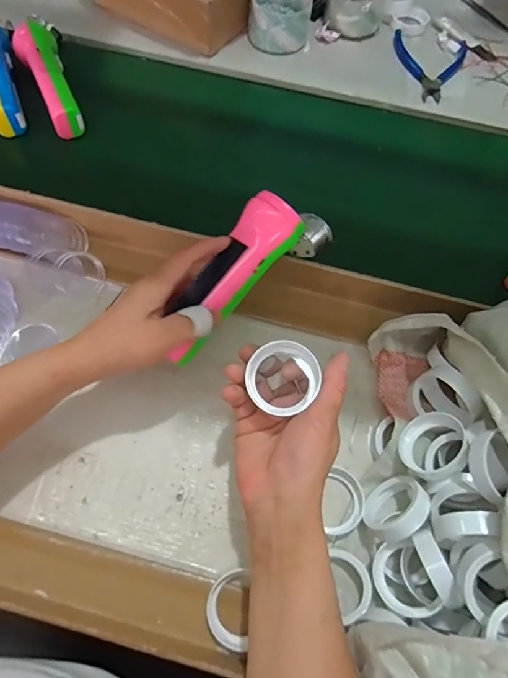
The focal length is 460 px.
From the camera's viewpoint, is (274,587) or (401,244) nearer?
(274,587)

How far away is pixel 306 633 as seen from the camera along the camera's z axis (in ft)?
0.899

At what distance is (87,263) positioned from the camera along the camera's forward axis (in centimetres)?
47.7

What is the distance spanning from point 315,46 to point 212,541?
66.5 cm

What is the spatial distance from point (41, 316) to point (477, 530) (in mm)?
423

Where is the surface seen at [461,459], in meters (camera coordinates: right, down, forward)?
(0.156, 0.091, 0.350)

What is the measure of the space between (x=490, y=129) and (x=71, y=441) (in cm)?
64.4

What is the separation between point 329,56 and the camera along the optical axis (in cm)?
65.6

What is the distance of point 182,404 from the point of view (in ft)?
1.388

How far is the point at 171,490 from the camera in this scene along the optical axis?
0.393 meters

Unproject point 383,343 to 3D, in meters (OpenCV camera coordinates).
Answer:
(0.120, 0.005, 0.432)

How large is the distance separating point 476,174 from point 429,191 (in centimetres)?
7.5

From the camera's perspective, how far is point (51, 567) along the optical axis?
14.64 inches

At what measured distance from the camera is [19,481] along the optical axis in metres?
0.391

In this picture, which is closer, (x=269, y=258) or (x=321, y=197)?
(x=269, y=258)

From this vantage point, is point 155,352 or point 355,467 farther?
point 355,467

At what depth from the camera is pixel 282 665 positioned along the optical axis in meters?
0.275

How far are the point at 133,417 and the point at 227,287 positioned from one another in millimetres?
150

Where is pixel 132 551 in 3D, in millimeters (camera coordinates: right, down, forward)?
(-100, 174, 375)

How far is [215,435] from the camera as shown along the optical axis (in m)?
0.411

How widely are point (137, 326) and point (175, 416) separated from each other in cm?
11.4

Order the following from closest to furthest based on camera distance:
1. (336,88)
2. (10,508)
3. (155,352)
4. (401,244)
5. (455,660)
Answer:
(455,660) < (155,352) < (10,508) < (401,244) < (336,88)

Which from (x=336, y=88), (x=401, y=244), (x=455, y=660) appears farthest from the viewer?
(x=336, y=88)
